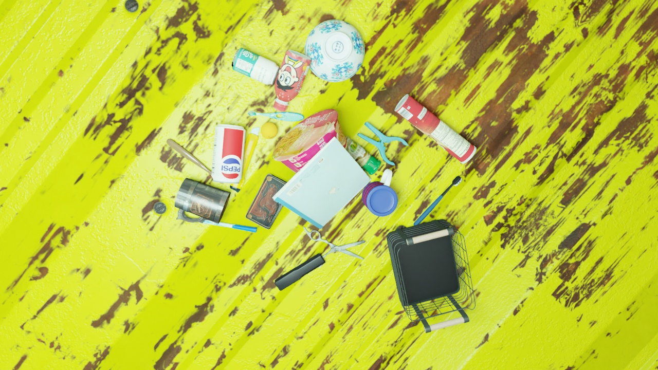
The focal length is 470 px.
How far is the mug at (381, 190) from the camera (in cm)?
114.2
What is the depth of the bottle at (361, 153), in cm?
114.3
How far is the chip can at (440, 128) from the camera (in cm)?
114.3
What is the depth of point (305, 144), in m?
1.037
